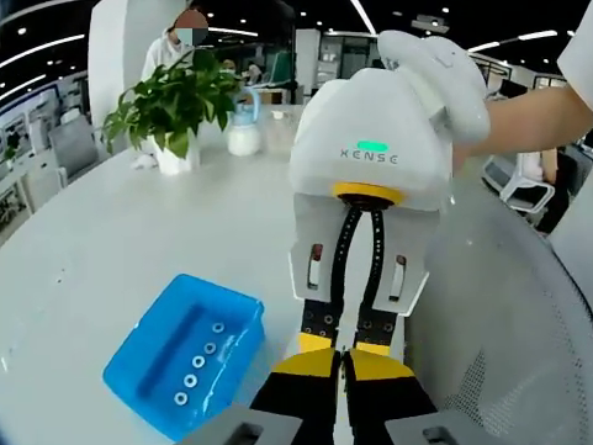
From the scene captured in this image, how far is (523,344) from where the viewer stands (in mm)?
153

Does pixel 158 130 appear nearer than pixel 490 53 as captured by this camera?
Yes

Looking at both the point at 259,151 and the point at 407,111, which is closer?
the point at 407,111

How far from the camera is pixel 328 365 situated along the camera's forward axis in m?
0.089

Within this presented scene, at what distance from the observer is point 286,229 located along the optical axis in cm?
45.7

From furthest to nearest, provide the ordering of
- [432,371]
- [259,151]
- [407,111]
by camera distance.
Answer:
[259,151]
[432,371]
[407,111]

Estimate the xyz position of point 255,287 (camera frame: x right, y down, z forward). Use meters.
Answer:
(-0.058, 0.089, 0.348)

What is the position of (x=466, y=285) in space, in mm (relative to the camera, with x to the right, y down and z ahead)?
(195, 75, 250)

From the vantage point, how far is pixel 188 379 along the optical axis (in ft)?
0.756

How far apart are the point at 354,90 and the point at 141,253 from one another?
0.459 metres

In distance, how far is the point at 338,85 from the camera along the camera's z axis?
0.292ft

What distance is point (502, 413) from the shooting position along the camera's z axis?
0.130 meters

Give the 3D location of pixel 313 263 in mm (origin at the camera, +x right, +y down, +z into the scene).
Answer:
(10, 24, 150)

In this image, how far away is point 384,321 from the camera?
137 mm

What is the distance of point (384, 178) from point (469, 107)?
41 mm

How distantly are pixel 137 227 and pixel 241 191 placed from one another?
0.249 metres

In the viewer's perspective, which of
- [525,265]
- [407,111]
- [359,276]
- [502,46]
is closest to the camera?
[407,111]

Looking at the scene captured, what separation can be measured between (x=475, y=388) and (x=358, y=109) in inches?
10.80

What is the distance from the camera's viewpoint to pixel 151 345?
0.241 m

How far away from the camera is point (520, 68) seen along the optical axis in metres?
3.294

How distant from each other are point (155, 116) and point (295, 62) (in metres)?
1.501

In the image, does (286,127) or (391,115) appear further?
(286,127)
